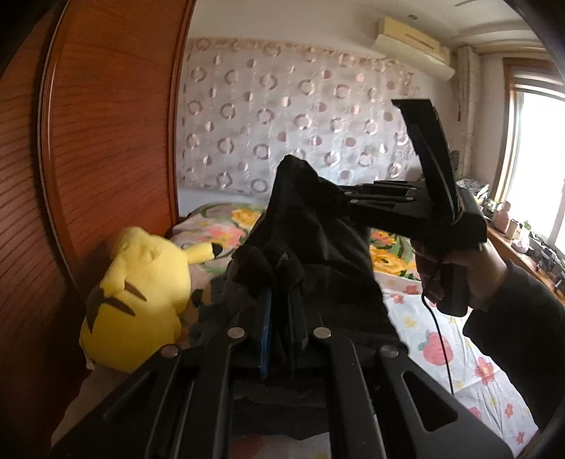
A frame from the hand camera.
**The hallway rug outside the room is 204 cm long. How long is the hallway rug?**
The hallway rug is 204 cm long.

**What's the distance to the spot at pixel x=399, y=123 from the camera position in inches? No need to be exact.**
around 63 inches

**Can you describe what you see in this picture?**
A black gripper holds up a piece of dark fabric over a bed with floral bedding, with a yellow plush toy to the left and a hand holding a black device on the right.

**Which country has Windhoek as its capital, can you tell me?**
Windhoek is the capital of Namibia.

